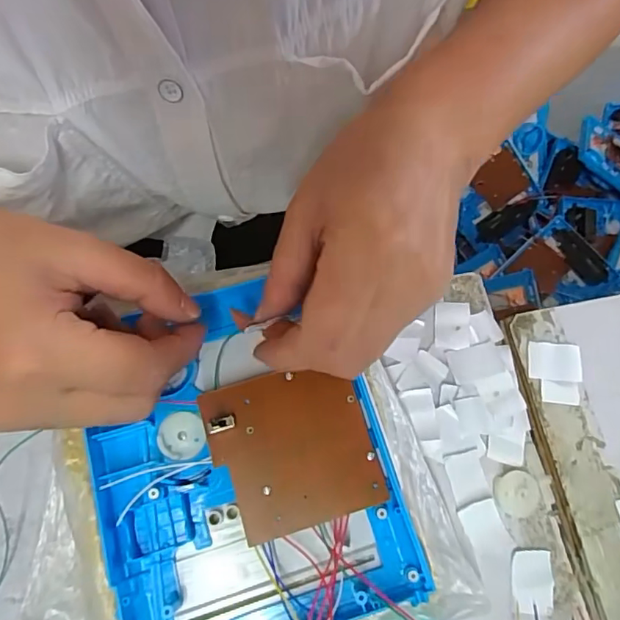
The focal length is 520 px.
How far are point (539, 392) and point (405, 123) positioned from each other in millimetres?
162

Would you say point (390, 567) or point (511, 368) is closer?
point (390, 567)

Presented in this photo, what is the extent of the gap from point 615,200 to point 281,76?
797 millimetres

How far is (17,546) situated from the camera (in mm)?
266

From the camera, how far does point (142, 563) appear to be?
23.2 centimetres

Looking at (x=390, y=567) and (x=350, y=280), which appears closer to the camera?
(x=350, y=280)

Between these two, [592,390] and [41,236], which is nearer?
[41,236]

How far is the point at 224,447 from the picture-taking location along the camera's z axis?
9.56 inches

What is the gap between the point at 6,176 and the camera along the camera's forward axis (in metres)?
0.229

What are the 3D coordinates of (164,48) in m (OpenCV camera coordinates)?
(-0.059, -0.106, 0.210)

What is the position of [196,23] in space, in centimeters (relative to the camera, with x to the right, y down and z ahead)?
(-4.7, -12.0, 21.5)

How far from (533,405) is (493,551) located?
0.259ft

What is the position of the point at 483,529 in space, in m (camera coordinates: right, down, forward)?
(0.091, 0.115, 0.270)

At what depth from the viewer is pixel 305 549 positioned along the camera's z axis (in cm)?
23.2

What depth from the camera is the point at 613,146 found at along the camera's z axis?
0.840 metres

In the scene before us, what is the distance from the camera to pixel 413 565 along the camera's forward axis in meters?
0.229

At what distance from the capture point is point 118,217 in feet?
0.994

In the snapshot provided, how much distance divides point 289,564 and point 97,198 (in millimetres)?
208

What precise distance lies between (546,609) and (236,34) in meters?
0.308

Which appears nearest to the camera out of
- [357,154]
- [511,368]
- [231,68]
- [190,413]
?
[357,154]

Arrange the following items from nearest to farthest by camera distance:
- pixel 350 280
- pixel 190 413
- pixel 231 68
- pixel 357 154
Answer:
1. pixel 350 280
2. pixel 357 154
3. pixel 231 68
4. pixel 190 413

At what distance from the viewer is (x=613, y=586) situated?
0.822 ft

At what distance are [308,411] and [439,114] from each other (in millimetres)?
148
